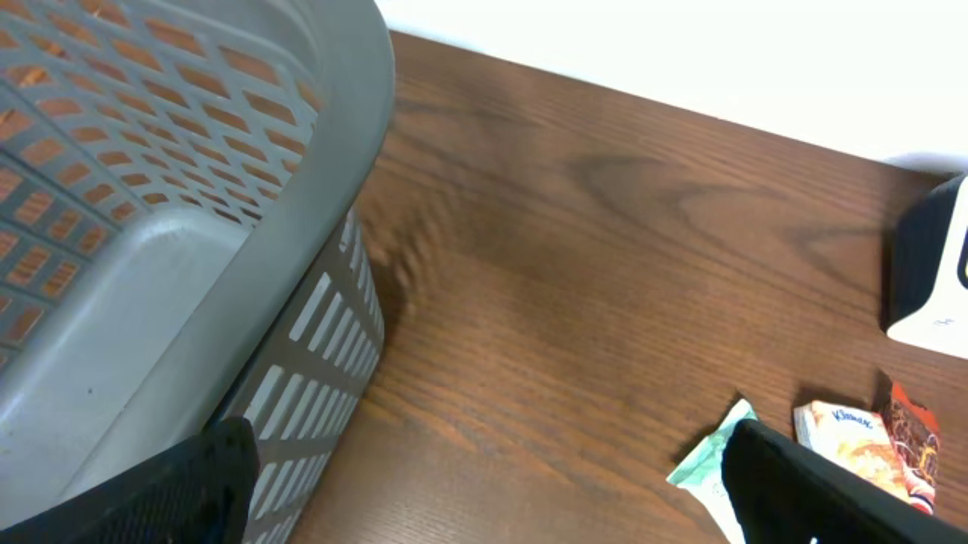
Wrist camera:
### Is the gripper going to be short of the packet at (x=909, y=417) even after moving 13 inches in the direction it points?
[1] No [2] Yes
[1]

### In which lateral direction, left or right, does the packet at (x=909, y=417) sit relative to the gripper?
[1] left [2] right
[2]

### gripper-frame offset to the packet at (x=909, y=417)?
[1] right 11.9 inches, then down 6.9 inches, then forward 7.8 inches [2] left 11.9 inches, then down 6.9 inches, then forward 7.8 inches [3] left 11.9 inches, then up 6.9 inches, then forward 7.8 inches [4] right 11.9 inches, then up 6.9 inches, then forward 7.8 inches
[1]

